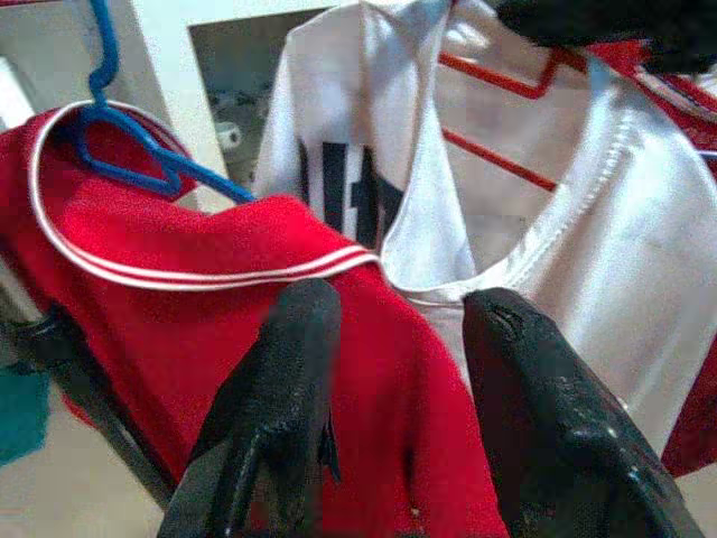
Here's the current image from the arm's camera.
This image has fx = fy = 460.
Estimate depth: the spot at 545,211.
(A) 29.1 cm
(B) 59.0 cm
(A)
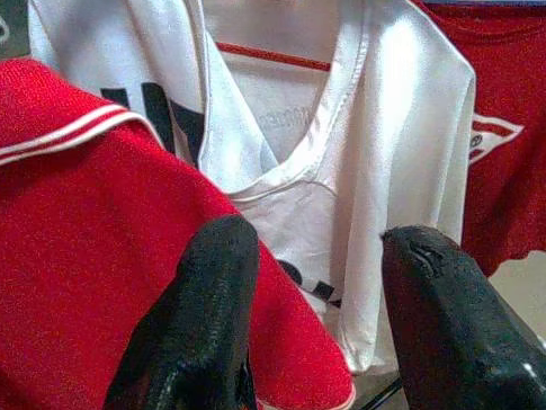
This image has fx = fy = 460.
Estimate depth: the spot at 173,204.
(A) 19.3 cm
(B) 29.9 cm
(A)
